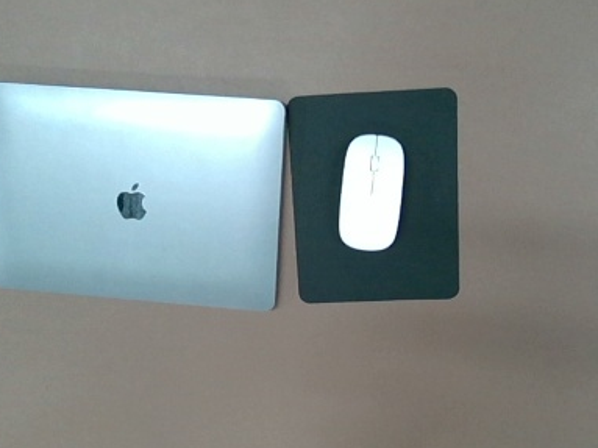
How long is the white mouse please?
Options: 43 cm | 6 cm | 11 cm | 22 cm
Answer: 11 cm
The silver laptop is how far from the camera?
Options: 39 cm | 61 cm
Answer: 61 cm
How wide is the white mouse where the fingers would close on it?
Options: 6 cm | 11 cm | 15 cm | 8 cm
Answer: 6 cm
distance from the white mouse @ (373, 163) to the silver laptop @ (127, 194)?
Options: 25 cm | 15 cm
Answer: 25 cm
